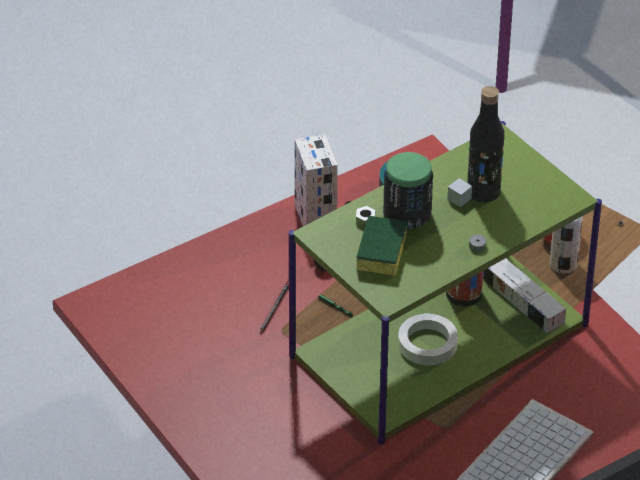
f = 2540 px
How far off is the box at pixel (x=315, y=178) from whoever took this picture?
a: 967 cm b: 478 cm c: 336 cm d: 680 cm
Answer:
b
How much is the distance from the box at pixel (x=315, y=178) to the bottle at pixel (x=486, y=149)?
a: 48 cm b: 71 cm
Answer:
a
Need depth of the surface at (x=486, y=280) from the camera.
a: 235 cm b: 476 cm c: 335 cm d: 166 cm
Answer:
b
What's the depth to the jar at pixel (x=408, y=189)?
a: 437 cm b: 893 cm c: 1823 cm d: 214 cm
Answer:
a
Not the pixel distance, the real one: how far is the surface at (x=537, y=124) from the jar at pixel (x=408, y=189)?
a: 173 cm b: 103 cm c: 290 cm
Answer:
a
